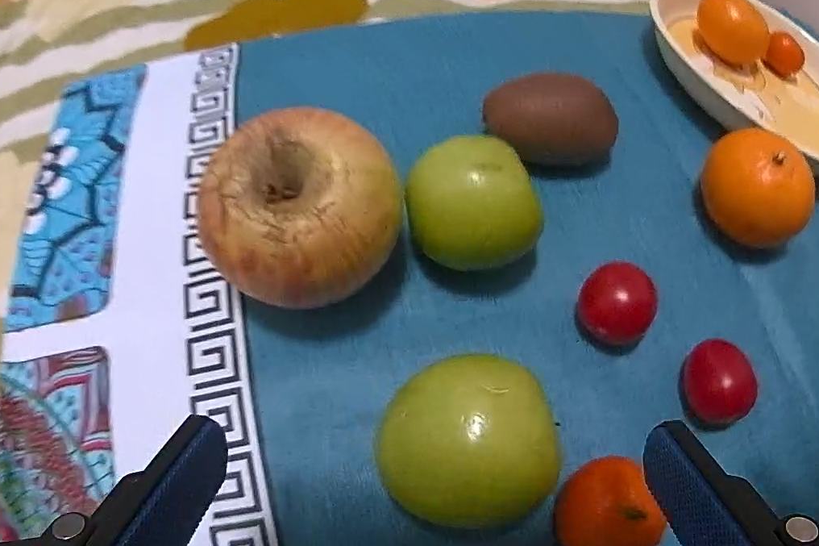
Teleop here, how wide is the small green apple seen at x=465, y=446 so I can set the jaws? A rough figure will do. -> around 5 cm
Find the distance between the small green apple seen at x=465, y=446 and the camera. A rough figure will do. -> around 12 cm
